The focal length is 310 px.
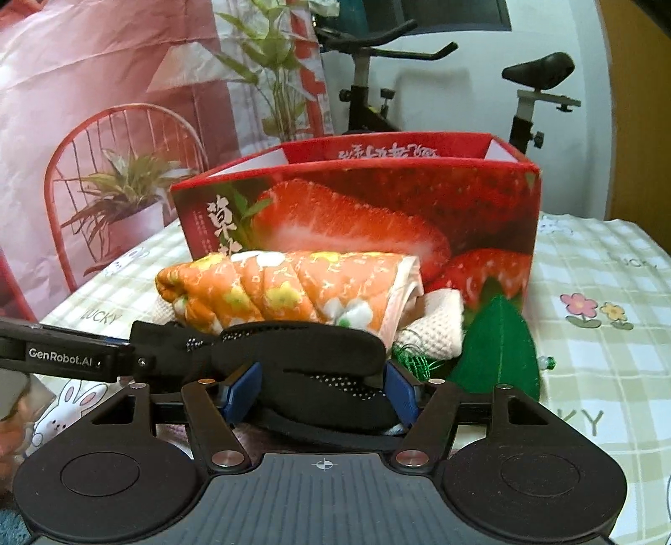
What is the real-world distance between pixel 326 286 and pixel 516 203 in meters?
0.127

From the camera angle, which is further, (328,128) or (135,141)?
(328,128)

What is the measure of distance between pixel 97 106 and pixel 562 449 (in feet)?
2.551

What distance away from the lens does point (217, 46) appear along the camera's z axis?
58.8 centimetres

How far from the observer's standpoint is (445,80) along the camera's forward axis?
0.964m

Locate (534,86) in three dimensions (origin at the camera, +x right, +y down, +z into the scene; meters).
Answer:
(0.600, -0.583, 0.583)

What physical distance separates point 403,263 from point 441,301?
0.107ft

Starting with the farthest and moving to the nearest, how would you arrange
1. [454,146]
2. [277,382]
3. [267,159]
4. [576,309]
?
[267,159] > [454,146] > [576,309] > [277,382]

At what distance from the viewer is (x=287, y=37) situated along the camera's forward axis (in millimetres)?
726

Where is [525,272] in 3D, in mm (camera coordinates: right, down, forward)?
(138, -14, 180)

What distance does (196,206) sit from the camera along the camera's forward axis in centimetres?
26.0

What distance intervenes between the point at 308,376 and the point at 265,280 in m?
0.070

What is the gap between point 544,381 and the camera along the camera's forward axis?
6.45 inches

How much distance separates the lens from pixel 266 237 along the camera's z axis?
0.248 m

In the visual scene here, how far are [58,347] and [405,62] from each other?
1429mm

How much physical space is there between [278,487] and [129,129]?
733 millimetres

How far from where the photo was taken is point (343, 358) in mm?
139

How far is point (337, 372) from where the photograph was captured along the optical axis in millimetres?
137

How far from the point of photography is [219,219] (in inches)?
10.13

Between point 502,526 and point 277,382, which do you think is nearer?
point 502,526

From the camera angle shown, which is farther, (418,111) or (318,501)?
(418,111)

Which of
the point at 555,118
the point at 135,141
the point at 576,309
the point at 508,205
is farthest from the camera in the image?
the point at 555,118

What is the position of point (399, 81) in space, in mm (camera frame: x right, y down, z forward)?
(328, -900, 1085)
